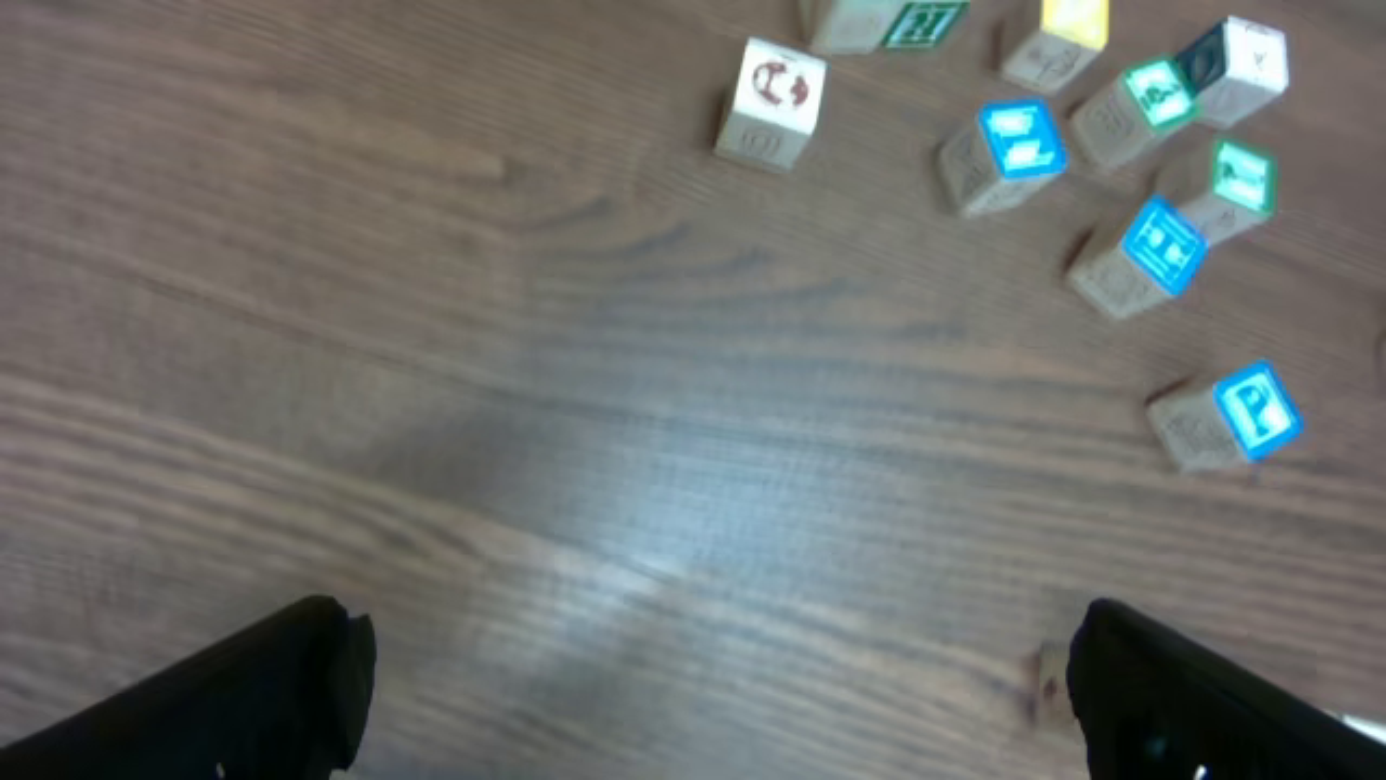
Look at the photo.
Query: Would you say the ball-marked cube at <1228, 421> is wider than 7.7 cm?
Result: Nope.
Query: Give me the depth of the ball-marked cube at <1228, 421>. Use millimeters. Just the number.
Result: 258
